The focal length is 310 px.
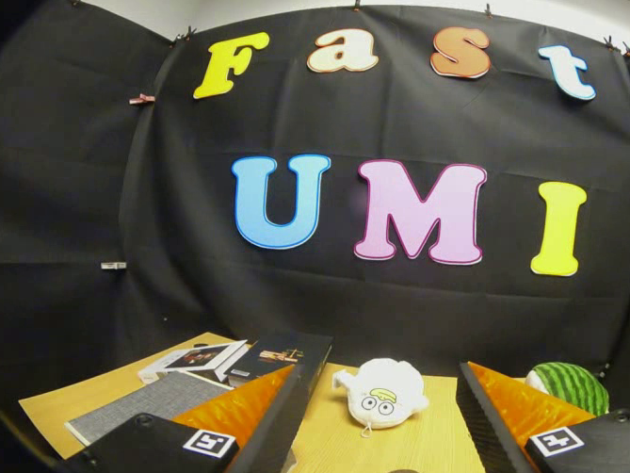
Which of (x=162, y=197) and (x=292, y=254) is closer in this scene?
(x=292, y=254)

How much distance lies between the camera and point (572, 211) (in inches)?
26.22

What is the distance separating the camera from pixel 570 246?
0.669 metres

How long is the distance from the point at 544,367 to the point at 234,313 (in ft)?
2.966

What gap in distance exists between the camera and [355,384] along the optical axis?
0.517m

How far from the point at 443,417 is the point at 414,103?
3.105ft

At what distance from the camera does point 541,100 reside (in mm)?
687

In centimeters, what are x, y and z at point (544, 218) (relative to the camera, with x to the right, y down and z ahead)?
(64.0, -6.5, 69.6)

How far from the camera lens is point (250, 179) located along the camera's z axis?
3.206 feet

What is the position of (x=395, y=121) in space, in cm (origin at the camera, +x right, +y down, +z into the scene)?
(22.2, -39.2, 82.8)

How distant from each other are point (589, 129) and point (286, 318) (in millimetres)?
1206

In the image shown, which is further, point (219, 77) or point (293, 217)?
point (219, 77)

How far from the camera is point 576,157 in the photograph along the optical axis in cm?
65.6

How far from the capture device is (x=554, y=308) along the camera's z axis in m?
0.681

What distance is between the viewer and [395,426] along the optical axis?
477 mm

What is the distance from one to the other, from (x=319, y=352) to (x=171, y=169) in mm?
919

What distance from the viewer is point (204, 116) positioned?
3.467 ft

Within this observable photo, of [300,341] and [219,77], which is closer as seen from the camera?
[300,341]

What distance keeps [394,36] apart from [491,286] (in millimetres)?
1000

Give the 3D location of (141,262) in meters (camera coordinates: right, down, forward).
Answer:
(-0.708, 0.110, 1.101)

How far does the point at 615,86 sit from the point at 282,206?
4.285 feet
